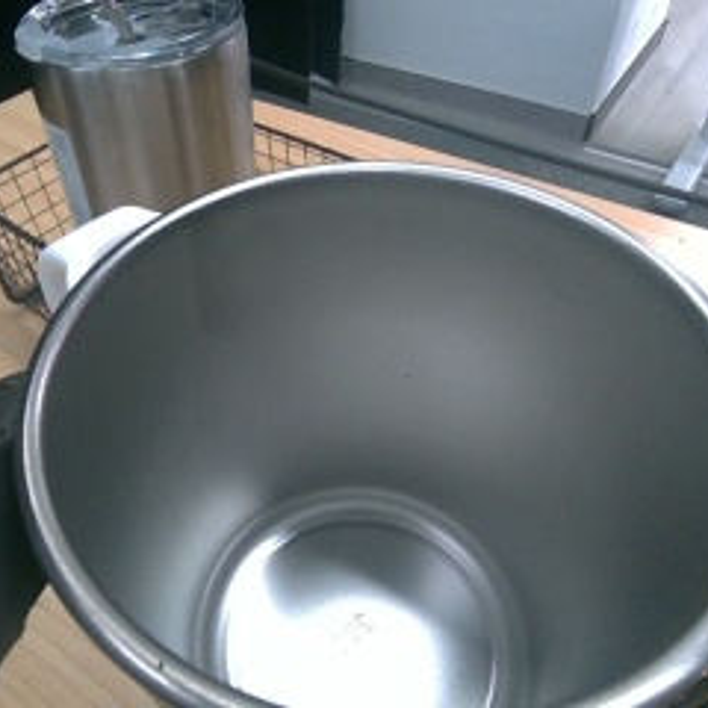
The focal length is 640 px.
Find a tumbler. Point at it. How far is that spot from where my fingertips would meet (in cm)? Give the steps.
Where the fingertips would meet: at (362, 390), depth: about 11.2 cm
Tumbler: at (137, 101), depth: about 23.2 cm
Forward = object depth - fingertip depth = 23.2 - 11.2 = 12.0 cm
Right of the fingertips: about -7.2 cm
Down from the fingertips: about -9.8 cm
Straight-line distance = sqrt(forward^2 + right^2 + down^2) = sqrt(12.0^2 + (-7.2)^2 + (-9.8)^2) = 17.1 cm
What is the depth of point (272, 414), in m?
0.111
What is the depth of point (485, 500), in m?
0.109
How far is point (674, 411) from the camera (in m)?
0.079
